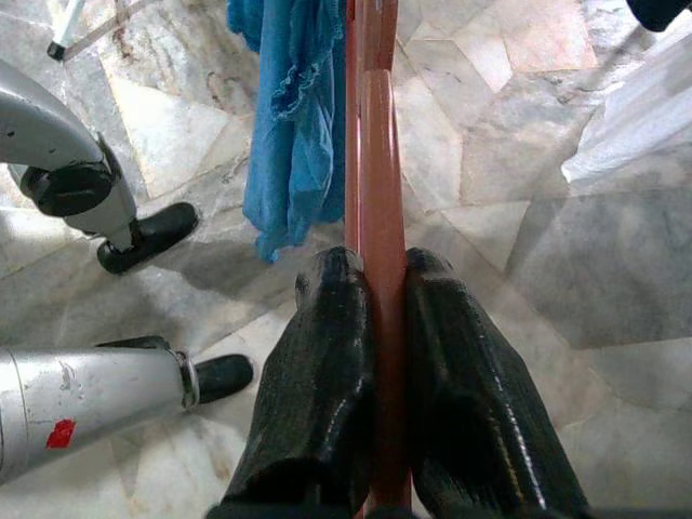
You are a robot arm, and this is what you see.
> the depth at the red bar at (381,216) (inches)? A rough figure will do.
Approx. 3 inches.
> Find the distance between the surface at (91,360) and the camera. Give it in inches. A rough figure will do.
Approx. 12 inches.
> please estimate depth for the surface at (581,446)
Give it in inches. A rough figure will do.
Approx. 29 inches.
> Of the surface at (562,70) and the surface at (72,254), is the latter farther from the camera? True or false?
False.
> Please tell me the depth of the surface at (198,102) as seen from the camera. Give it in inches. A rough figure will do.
Approx. 33 inches.
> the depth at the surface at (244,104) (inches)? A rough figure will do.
Approx. 33 inches.
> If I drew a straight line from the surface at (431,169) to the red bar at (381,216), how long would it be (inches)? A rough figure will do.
Approx. 31 inches.
